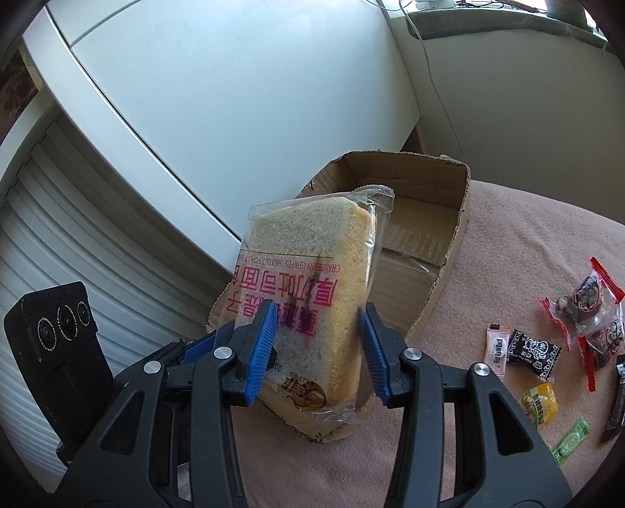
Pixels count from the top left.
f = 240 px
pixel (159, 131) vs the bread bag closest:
The bread bag
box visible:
Yes
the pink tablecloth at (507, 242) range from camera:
0.178 m
